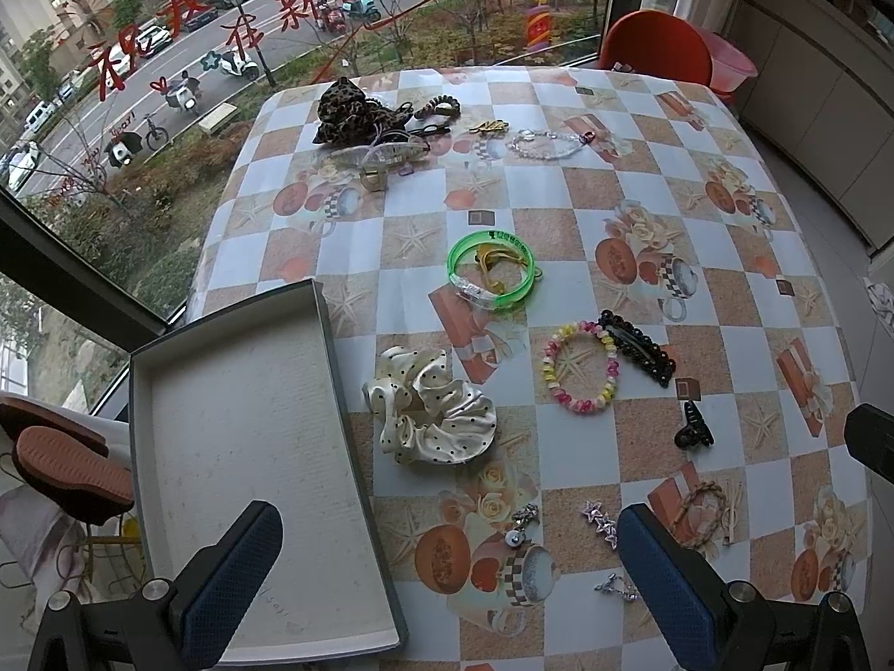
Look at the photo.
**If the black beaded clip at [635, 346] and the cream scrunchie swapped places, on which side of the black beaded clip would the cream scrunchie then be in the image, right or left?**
right

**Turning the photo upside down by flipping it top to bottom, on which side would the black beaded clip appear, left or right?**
right

